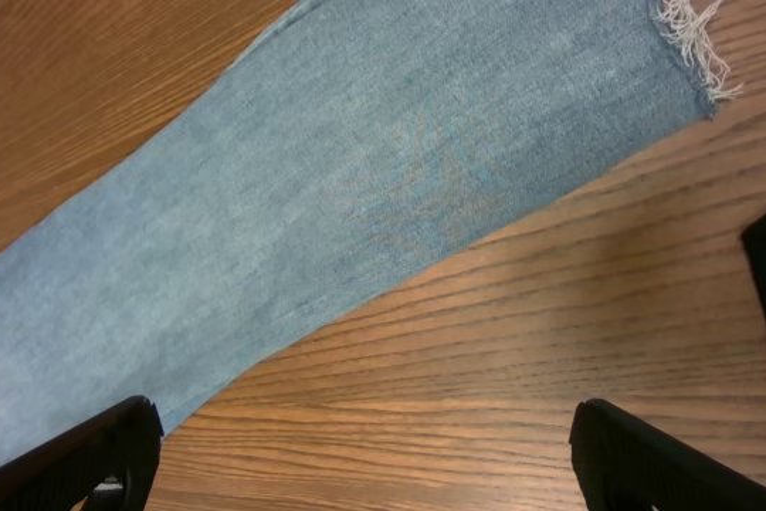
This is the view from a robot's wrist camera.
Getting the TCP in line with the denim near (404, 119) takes 2.1 centimetres to the right and 3.3 centimetres up.
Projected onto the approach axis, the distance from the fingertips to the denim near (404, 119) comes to 18.6 centimetres.
